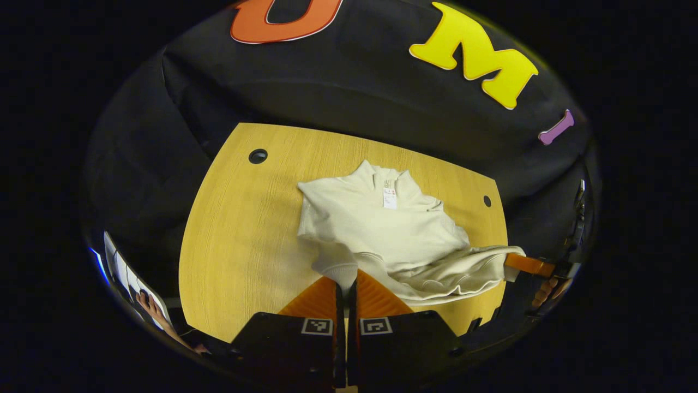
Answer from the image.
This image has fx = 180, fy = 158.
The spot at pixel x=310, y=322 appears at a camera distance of 0.057 metres.
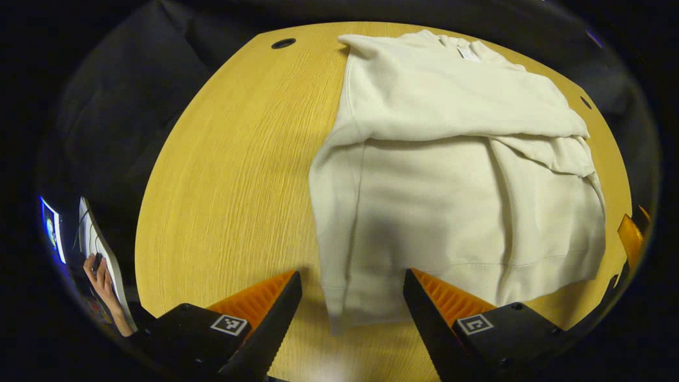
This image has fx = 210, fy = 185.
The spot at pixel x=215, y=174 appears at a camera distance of 0.199 metres.
